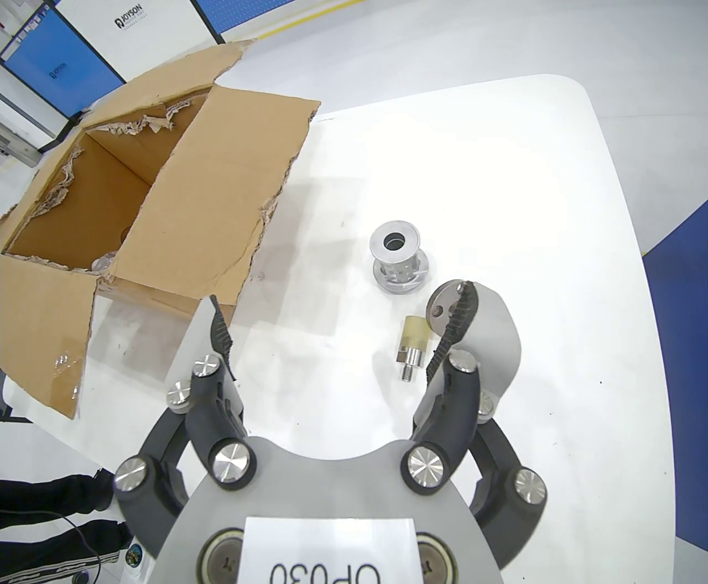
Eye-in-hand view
Guess how far the flat metal disc located at [443, 309] is from the lens.
241mm

The flat metal disc located at [443, 309] and the box located at [209, 182]: distance?
244mm

Find the distance between the flanged metal spool located at [399, 260] and the small threaded fitting located at [411, 344].
78mm

How wide is the small threaded fitting located at [411, 344] where the fingers would close on it?
25mm

